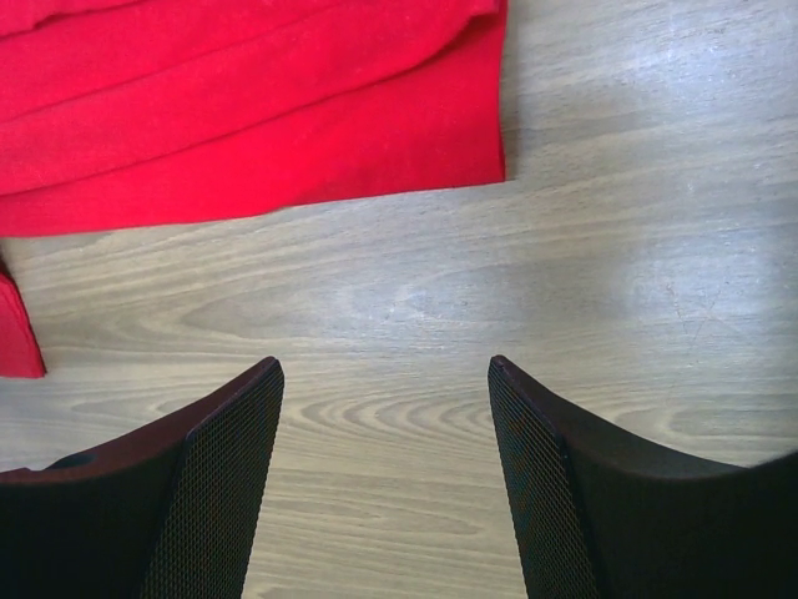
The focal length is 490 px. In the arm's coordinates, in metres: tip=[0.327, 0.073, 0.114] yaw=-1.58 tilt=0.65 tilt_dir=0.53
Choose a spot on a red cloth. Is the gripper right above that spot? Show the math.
Red cloth: at (220, 109)
Where the gripper would land: (464, 280)
Offset right in the picture: about -0.129 m
Offset up in the picture: about 0.082 m
Picture right, in the arm's axes = (cos(yaw), sin(yaw)) = (cos(-1.58), sin(-1.58)) = (-0.009, -1.000)
Picture up, in the arm's axes = (-sin(yaw), cos(yaw)) = (1.000, -0.009)
Move = offset right * picture right + offset up * picture up = -0.129 * (-0.009, -1.000) + 0.082 * (1.000, -0.009) = (0.083, 0.128) m
Goal = tip + move = (0.327, 0.073) + (0.083, 0.128) = (0.410, 0.201) m
Distance to move = sqrt(0.083^2 + 0.128^2) = 0.153 m
Lined up (within 0.02 m)? 0.153 >= 0.02, so no
